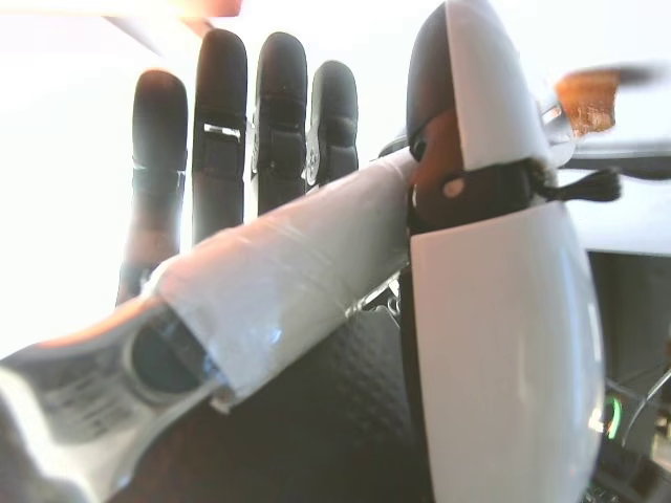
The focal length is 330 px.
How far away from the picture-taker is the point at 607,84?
8.53 inches

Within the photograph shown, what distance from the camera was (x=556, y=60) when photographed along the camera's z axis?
0.686 feet

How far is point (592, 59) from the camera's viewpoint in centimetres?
20.2

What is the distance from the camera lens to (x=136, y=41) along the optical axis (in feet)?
0.833

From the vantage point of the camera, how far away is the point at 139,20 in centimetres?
23.7

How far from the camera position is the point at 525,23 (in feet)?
0.618

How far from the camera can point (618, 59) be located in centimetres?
19.8

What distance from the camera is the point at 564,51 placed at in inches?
7.94
